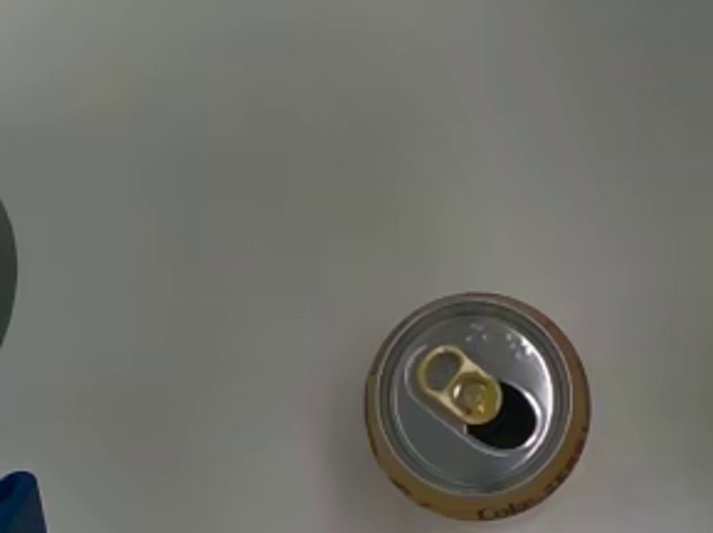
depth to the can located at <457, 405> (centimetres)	26.8
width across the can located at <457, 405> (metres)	0.062
